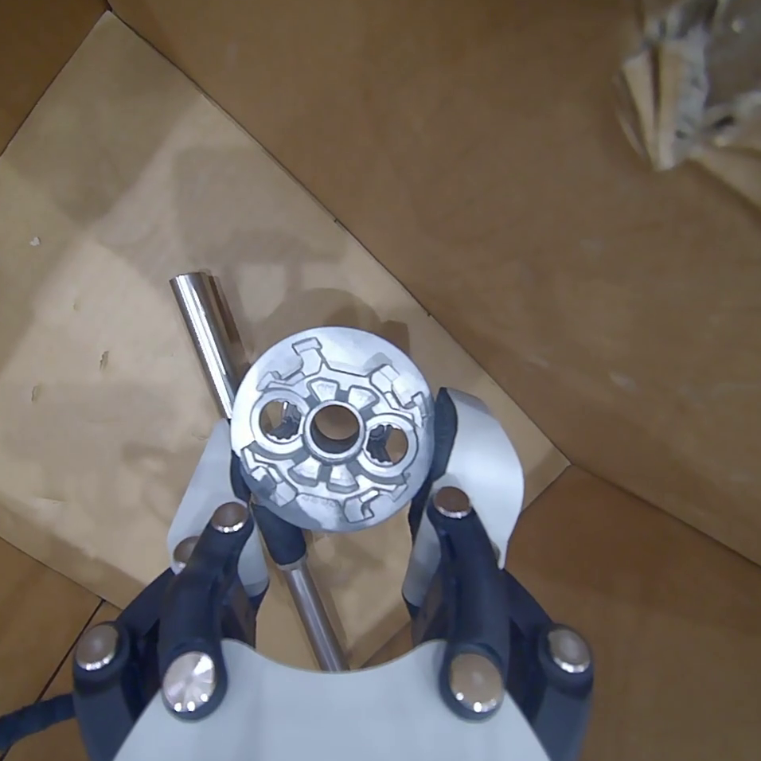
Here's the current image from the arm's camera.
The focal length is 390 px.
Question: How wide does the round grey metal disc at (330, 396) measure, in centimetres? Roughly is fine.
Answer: 6 cm

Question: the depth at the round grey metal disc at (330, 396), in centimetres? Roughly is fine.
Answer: 11 cm

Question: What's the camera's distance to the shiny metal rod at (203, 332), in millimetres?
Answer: 148 mm

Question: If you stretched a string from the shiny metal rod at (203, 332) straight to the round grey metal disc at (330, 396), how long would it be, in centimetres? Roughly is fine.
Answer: 7 cm

